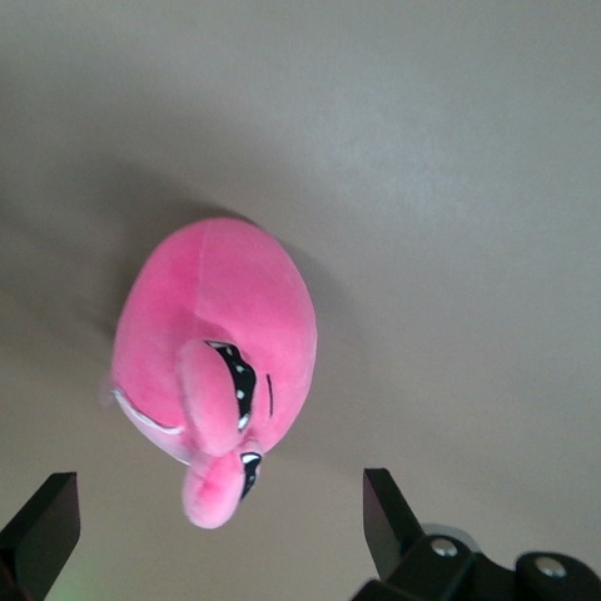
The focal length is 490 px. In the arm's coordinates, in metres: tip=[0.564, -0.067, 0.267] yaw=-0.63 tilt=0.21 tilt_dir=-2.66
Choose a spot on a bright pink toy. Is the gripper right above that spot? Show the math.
Bright pink toy: pixel (215, 343)
Where the gripper would land: (255, 330)
Gap right in the image ≈ -0.020 m
Gap up in the image ≈ 0.004 m
Image right, in the arm's axes = (cos(yaw), sin(yaw)) = (cos(-0.63), sin(-0.63)) = (0.808, -0.589)
Image up, in the arm's axes = (-sin(yaw), cos(yaw)) = (0.589, 0.808)
Move = gap right × image right + gap up × image up = -0.020 × (0.808, -0.589) + 0.004 × (0.589, 0.808) = (-0.014, 0.015) m
Target = tip + move = (0.564, -0.067) + (-0.014, 0.015) = (0.550, -0.052) m
Length of the move = √((-0.014)² + 0.015²) = 0.021 m
Lined up (within 0.02 m)? 0.021 ≥ 0.02, so no
